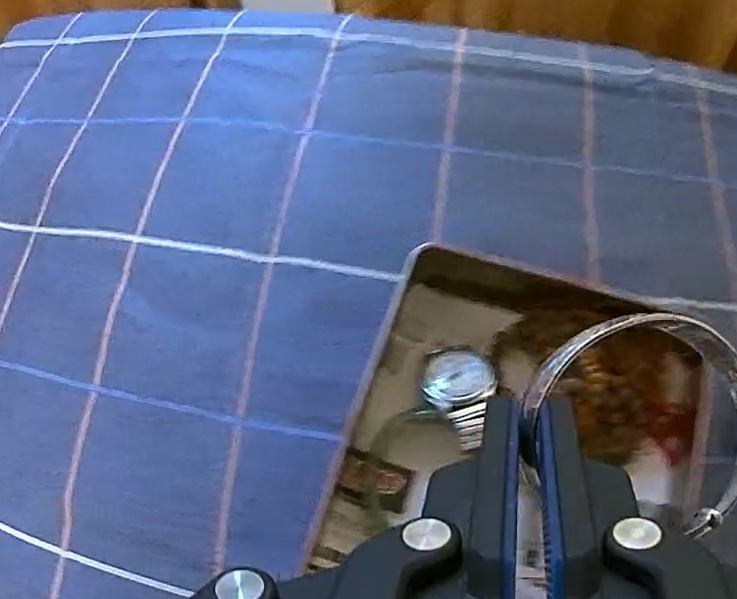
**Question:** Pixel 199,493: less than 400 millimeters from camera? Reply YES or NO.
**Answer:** YES

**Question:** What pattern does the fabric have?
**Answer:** Checked, with crossing lines

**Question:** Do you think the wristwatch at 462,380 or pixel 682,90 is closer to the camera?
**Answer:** the wristwatch at 462,380

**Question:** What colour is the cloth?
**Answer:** Blue

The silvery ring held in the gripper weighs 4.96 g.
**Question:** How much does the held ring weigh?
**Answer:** 4.96 g

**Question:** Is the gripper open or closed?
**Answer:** The gripper is closed on a silvery ring-shaped object.

